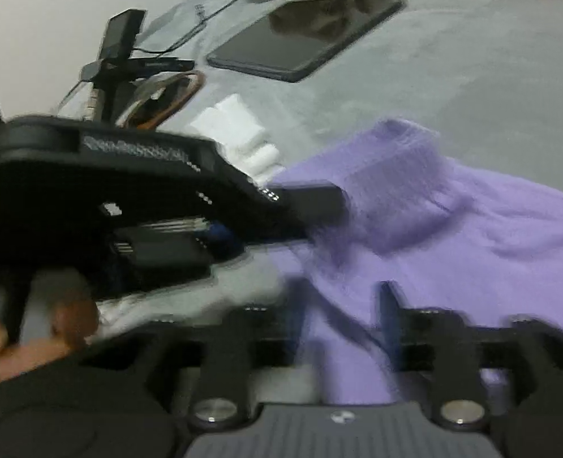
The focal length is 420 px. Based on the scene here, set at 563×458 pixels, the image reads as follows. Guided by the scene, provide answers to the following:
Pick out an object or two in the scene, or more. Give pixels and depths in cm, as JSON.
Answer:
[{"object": "cuff", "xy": [399, 174], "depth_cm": 18.4}]

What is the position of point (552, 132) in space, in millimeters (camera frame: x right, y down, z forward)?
(143, -49, 187)

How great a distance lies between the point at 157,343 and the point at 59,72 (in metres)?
1.53

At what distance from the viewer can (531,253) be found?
15.3cm

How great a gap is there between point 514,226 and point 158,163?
14.5 centimetres

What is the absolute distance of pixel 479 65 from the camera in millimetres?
255

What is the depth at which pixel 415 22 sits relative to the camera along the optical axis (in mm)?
343

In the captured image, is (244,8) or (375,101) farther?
(244,8)

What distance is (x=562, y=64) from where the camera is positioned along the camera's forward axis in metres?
0.21

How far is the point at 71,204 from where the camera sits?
0.12m

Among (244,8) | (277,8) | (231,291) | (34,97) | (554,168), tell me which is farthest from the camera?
(34,97)

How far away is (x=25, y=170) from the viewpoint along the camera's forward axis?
10.1cm

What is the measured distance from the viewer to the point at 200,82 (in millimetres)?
497

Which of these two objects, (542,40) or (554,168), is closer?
(554,168)

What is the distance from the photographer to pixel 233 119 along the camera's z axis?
32.9cm

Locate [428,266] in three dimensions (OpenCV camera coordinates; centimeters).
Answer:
(6.3, 1.7, 17.5)

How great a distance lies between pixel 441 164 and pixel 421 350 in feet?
0.40

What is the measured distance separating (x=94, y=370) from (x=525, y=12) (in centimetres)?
37.2
